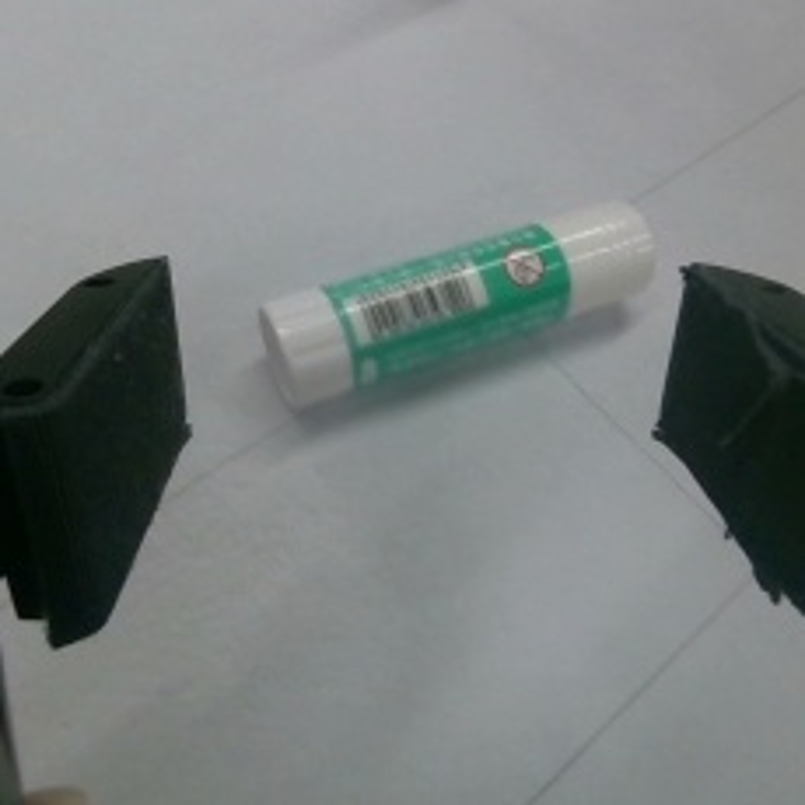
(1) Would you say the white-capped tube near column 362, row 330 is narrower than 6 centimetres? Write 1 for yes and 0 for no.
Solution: 1
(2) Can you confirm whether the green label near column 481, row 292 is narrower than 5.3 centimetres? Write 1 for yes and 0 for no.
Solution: 1
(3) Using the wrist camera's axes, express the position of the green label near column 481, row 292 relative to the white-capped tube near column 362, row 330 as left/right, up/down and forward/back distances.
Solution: Right 2.7 centimetres, then up 0.9 centimetres, then forward 0.7 centimetres.
